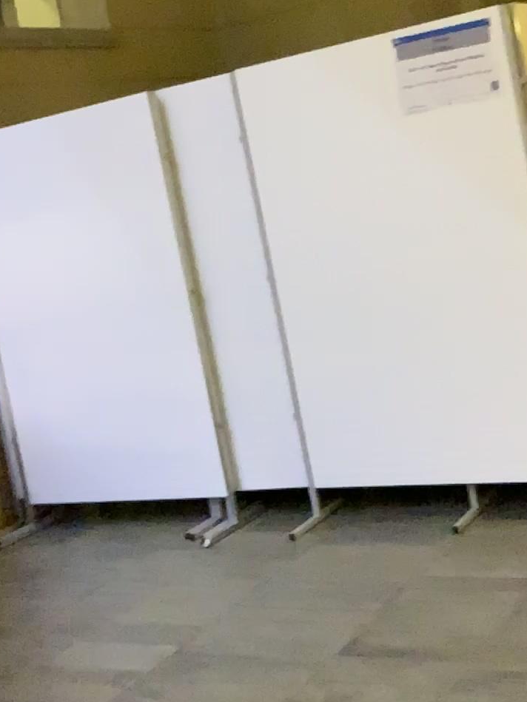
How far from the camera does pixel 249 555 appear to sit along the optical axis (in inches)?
189

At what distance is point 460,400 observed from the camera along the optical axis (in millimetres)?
4639

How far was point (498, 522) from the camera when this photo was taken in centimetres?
457

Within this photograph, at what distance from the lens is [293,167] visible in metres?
4.79

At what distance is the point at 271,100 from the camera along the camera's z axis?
188 inches

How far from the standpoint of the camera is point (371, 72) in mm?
4518

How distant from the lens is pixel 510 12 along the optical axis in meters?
4.33

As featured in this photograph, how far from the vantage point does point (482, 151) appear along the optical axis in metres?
4.35
